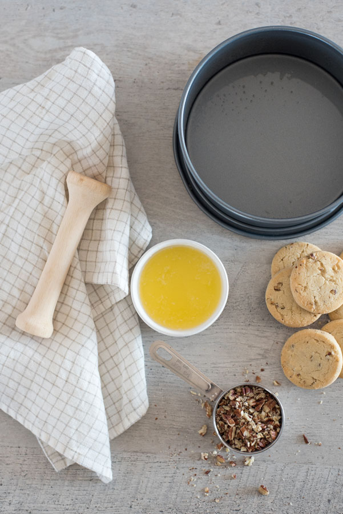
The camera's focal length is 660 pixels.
width across the yellow melted butter ... 8.2 cm.
the small white ramekin width estimate ... 9.5 cm.
real distance the small white ramekin at (x=137, y=296) to the pecan sandy cookie at (x=286, y=302) ... 14.7 cm.
depth at the pecan sandy cookie at (x=286, y=302) ... 65.8 cm.
real length of the metal measuring cup ... 15.6 cm.
